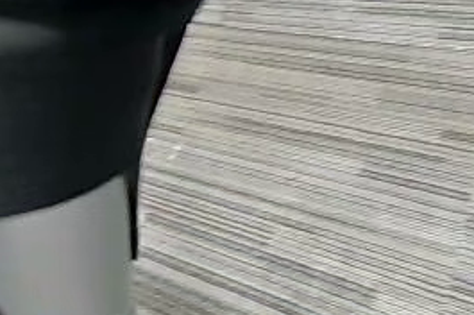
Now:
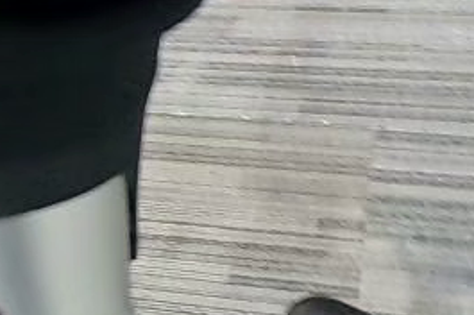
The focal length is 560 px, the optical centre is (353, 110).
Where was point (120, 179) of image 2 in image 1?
on the gripper
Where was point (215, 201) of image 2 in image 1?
[357, 108]
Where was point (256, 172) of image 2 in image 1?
[394, 86]
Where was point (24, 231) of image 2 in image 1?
on the gripper
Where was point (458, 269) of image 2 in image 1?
out of view
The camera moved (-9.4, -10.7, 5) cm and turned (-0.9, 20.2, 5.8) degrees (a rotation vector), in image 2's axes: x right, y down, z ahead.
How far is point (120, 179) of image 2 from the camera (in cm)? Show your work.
Same point in image 1: it moves with the camera, so can't triangulate
Depth ≈ 7.0 cm
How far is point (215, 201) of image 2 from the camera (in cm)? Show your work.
Same point in image 1: (357, 108)
Lens distortion: small
With the camera's turn undone = (357, 108) rotated by (0.9, -20.2, -5.8) degrees = (151, 109)
Disparity in y = 109 - 201 = -92 px
Pixels from centre = 109 - 110 = -1 px
Depth = (focal length · move down - pixels from centre · move ahead) / disparity = (560 · (-10.7) - (-1) · 5) / (-92) = (-5992 - (-5)) / (-92) = -5987 / (-92) = 65.1 cm
